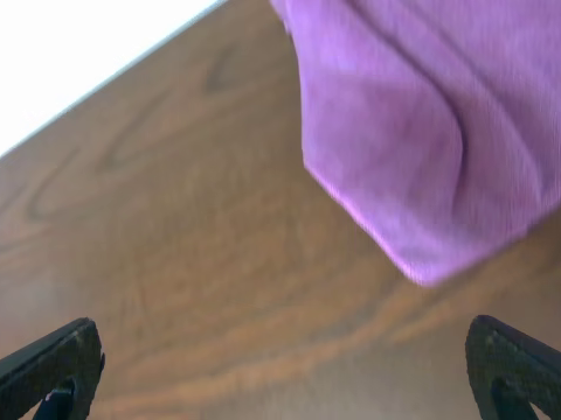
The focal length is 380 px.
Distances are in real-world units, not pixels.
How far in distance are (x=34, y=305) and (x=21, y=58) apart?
0.813 ft

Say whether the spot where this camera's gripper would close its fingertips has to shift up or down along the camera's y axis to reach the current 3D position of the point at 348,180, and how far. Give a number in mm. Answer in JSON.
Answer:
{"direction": "up", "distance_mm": 55}

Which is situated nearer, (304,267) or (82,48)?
(304,267)

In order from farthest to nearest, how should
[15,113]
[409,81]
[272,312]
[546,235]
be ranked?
[15,113], [272,312], [409,81], [546,235]

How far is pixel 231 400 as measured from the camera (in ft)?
0.84

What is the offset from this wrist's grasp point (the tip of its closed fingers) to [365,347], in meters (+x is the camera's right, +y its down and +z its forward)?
(0.052, 0.049, 0.136)

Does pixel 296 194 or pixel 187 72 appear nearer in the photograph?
pixel 296 194

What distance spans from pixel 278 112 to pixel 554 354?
0.26 metres

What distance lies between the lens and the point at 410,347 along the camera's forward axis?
0.22 metres

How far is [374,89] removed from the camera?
25.2 centimetres

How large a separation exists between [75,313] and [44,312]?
0.132 ft

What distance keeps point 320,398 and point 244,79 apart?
257 millimetres

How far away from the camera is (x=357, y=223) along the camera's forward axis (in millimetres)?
255

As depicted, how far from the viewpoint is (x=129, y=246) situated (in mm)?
331

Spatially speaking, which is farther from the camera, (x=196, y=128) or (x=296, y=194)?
(x=196, y=128)

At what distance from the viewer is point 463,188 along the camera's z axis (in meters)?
0.22

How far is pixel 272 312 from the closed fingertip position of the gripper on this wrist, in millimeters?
170

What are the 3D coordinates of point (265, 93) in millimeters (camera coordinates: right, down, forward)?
(-12, -98, 318)

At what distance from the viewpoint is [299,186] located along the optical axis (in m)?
0.28

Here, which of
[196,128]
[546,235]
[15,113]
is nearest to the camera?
[546,235]

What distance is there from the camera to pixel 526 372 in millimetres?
74

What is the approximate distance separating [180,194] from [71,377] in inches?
9.81

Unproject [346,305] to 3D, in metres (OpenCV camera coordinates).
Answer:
(0.042, 0.061, 0.243)

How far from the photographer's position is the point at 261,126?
0.31 metres

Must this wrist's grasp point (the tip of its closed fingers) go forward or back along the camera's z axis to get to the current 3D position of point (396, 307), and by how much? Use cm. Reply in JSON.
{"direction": "forward", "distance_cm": 13.6}

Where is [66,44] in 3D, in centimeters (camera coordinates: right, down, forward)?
(-21.9, -16.9, 38.2)

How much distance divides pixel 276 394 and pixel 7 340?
0.28 m
